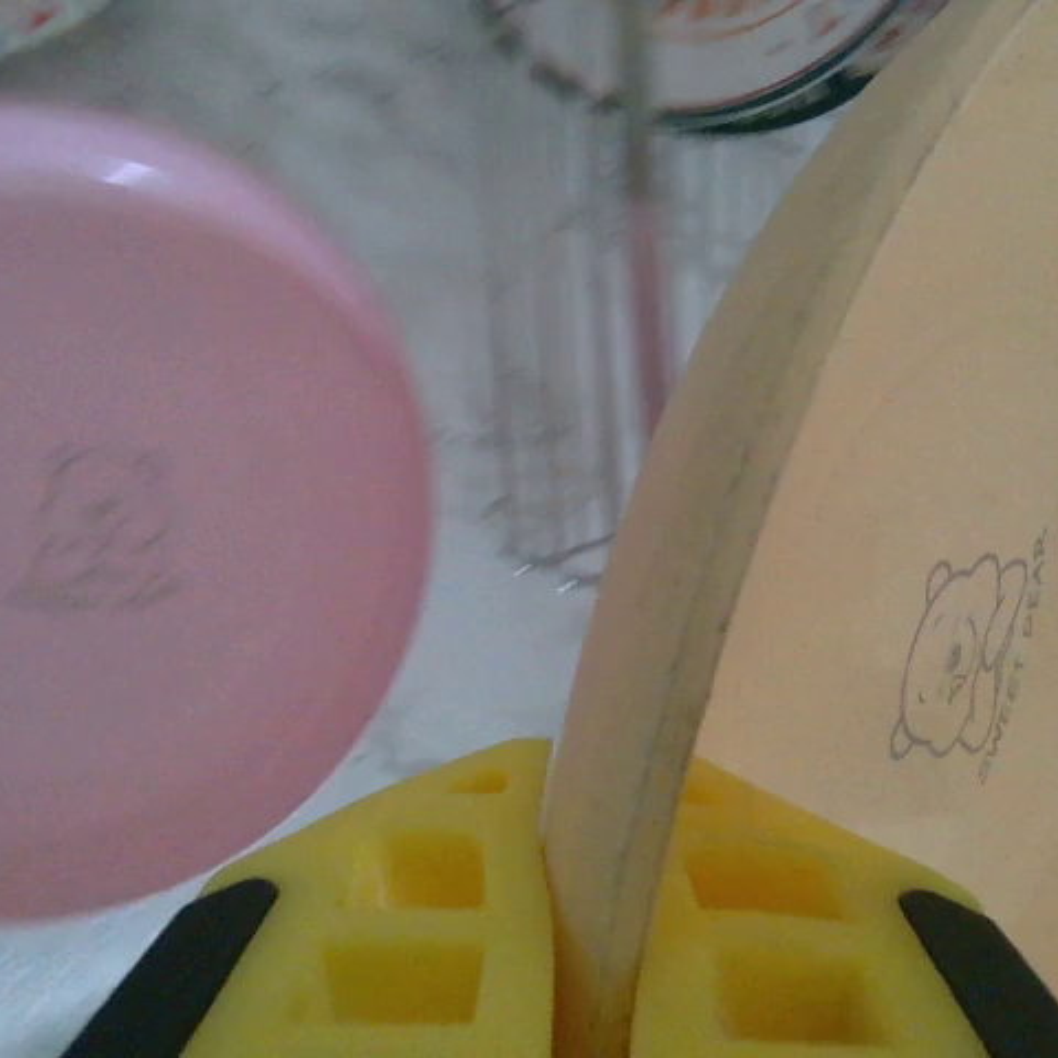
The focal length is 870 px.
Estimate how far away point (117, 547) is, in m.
0.239
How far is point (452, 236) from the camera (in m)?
0.334
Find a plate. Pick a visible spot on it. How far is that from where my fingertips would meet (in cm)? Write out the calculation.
Where the fingertips would meet: at (587, 794), depth ≈ 9.5 cm
Plate: at (153, 472), depth ≈ 24.6 cm
Ahead = object depth − fingertip depth = 24.6 − 9.5 = 15.1 cm
Right of the fingertips ≈ -12.3 cm
Down from the fingertips ≈ -4.5 cm
Distance = √(ahead² + right² + down²) = √(15.1² + (-12.3)² + (-4.5)²) = 20.0 cm
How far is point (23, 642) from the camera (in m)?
0.221
